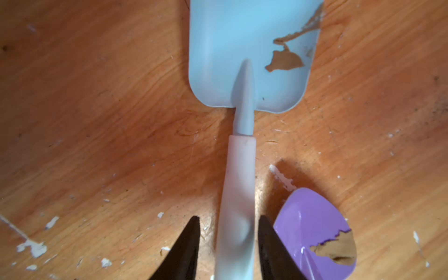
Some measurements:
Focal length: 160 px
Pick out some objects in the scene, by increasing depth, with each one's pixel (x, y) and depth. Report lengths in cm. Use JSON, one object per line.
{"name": "light blue spatula", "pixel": [248, 56], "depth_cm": 9.4}
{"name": "purple plastic scoop", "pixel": [306, 219], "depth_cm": 10.7}

